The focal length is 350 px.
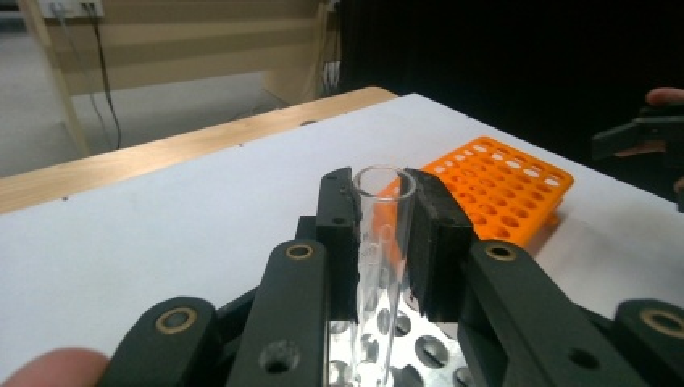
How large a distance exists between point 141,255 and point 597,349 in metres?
0.331

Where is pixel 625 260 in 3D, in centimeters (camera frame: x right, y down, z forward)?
(30.3, 7.2, 37.1)

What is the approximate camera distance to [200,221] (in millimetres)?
346

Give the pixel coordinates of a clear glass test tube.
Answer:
(383, 242)

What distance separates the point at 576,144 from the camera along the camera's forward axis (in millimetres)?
1048

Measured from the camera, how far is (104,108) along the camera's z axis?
140.8 centimetres

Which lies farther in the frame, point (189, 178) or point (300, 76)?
point (300, 76)

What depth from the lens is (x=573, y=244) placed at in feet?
1.260

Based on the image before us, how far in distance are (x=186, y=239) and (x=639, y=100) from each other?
113.9 centimetres

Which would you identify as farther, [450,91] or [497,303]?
[450,91]

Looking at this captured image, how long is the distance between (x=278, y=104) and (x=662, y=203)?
194.8 centimetres

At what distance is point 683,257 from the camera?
383 mm

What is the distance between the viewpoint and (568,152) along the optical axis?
3.507ft

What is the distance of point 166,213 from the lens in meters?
0.349

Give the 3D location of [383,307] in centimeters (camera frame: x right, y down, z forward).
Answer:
(1.1, 3.1, 9.6)

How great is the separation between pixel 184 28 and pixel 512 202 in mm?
1523

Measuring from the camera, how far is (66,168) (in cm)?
41.9

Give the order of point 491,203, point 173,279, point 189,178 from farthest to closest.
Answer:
point 189,178, point 491,203, point 173,279
